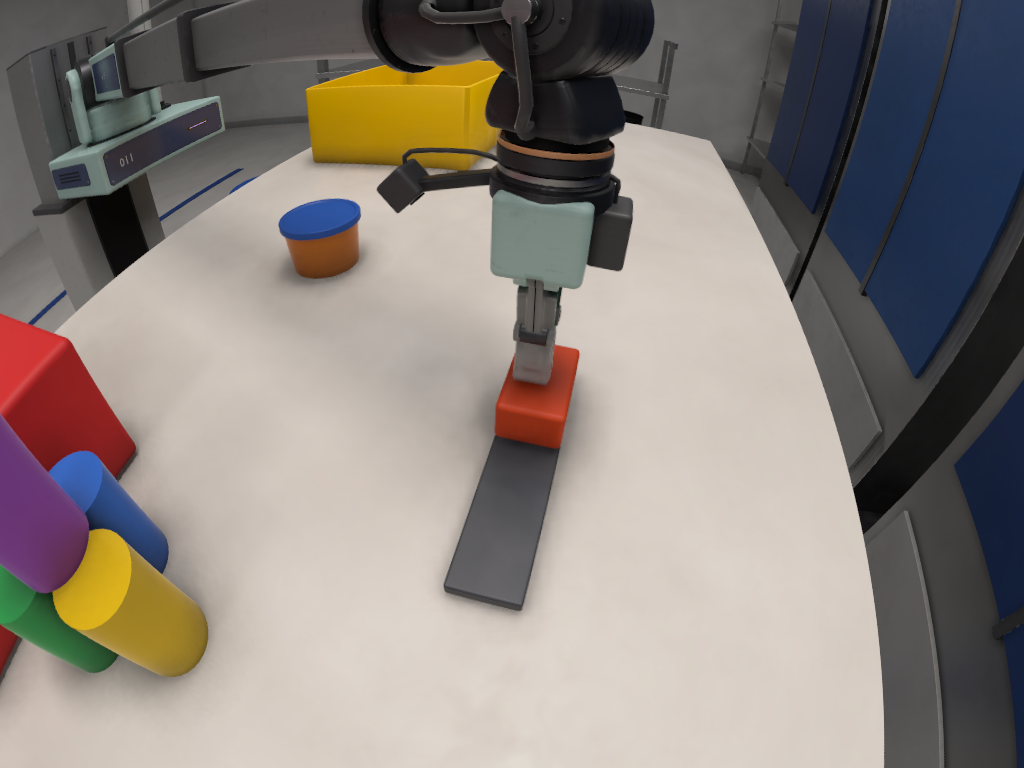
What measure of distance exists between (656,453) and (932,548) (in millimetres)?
888

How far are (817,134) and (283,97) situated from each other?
544.0 cm

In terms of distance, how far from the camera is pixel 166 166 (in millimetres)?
3673

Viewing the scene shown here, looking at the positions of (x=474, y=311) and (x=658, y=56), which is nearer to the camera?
(x=474, y=311)

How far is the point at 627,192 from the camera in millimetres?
773

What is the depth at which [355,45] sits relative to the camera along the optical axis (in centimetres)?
22.5

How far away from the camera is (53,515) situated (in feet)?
0.499

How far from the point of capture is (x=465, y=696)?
229 millimetres

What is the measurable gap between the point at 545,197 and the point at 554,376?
0.155 metres

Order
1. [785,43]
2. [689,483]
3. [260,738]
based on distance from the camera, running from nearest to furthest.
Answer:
1. [260,738]
2. [689,483]
3. [785,43]

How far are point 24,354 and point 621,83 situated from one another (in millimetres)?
3271

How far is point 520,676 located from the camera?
0.239 m

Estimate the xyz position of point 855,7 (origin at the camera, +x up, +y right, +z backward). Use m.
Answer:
(1.401, 1.279, -1.039)

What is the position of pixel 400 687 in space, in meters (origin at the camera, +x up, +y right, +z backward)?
(-0.173, -0.064, -0.229)

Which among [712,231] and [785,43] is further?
[785,43]

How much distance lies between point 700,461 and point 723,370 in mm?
127

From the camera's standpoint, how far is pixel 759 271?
0.605m

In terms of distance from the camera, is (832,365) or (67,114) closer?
(67,114)

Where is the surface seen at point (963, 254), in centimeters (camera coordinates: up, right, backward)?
(28.7, 100.2, -69.1)

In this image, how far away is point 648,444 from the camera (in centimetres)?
37.1

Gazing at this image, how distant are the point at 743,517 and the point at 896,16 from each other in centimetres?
167.8

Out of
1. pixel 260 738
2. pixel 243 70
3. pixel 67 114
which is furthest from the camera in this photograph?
pixel 243 70

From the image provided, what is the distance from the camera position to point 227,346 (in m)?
0.429
